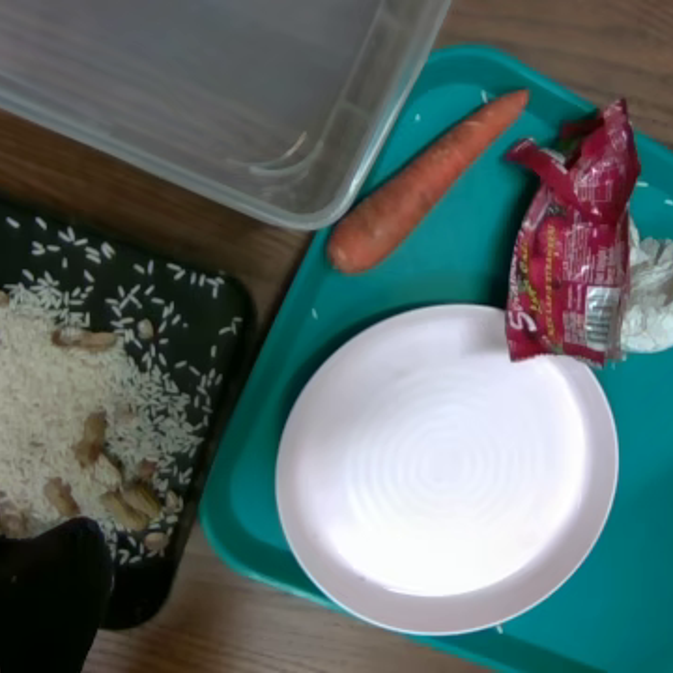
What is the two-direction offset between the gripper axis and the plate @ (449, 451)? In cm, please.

right by 3 centimeters, then down by 13 centimeters

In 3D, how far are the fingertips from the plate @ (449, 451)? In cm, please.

24 centimeters

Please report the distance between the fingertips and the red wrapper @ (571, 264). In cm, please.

24 centimeters

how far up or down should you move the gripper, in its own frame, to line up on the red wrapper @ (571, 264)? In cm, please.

down by 3 centimeters

